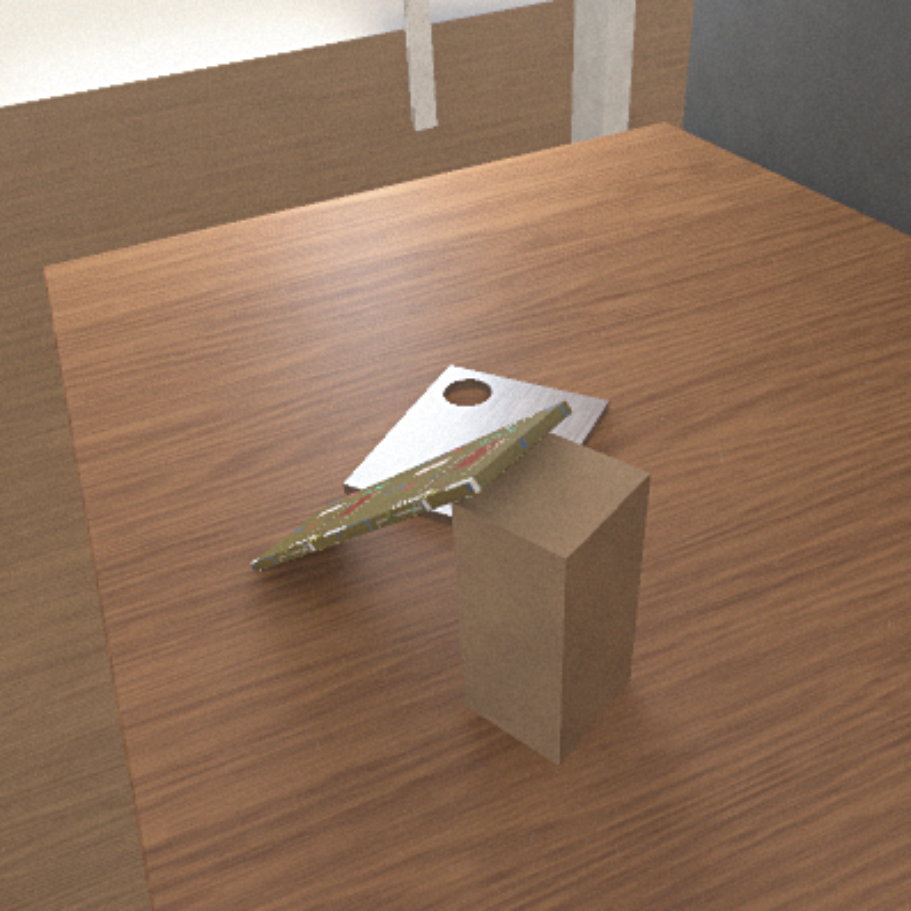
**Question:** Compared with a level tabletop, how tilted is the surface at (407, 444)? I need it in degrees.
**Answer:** approximately 0 degrees

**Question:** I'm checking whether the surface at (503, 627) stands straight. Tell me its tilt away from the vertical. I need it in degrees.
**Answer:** approximately 0 degrees

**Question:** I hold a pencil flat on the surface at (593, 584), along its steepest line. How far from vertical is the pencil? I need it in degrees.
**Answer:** approximately 0 degrees

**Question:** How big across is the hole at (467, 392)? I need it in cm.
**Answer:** approximately 3.6 centimetres

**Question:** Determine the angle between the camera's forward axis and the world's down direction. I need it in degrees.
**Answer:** approximately 52 degrees

